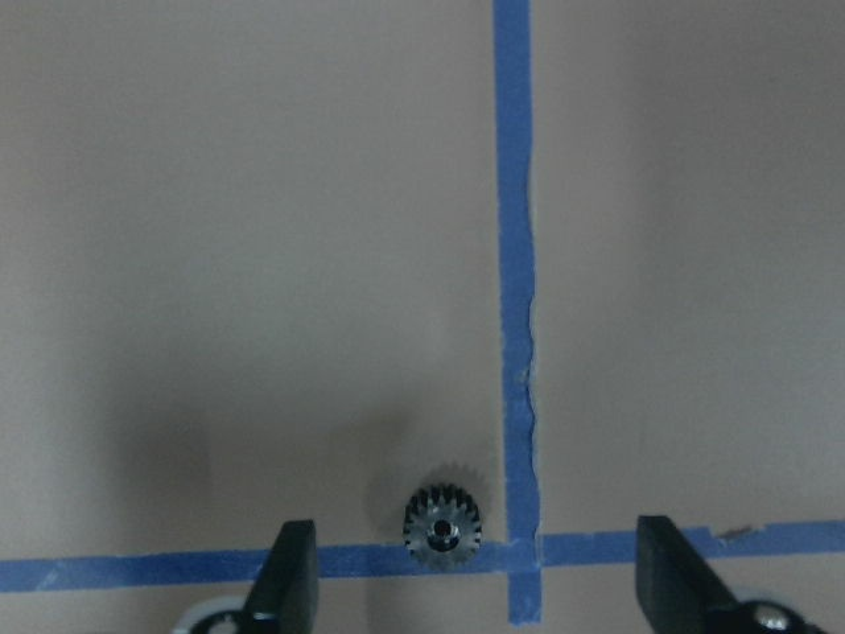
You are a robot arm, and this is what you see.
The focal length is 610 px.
> Estimate the straight-line distance from the gripper tips to the small black toothed bearing gear at (441, 531). Report lengths in millimetres.
13 millimetres
